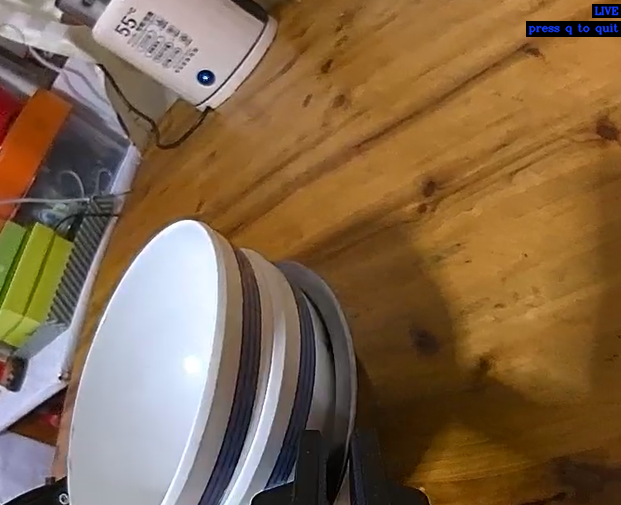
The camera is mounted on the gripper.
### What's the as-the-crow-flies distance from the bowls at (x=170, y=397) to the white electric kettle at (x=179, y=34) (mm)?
441 millimetres

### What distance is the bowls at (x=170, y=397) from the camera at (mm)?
176 millimetres

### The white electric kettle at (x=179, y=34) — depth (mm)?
498 millimetres

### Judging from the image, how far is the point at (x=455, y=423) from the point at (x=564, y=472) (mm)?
46 millimetres

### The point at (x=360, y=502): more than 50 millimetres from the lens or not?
Yes

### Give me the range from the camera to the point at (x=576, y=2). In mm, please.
216 millimetres

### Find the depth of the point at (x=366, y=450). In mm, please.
102 millimetres

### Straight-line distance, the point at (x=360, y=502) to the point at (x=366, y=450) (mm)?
18 millimetres

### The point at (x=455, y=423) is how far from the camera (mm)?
166 millimetres

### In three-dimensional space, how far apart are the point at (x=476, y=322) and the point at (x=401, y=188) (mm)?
92 millimetres

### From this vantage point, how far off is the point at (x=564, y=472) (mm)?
128 millimetres

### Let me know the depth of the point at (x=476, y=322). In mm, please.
181 millimetres

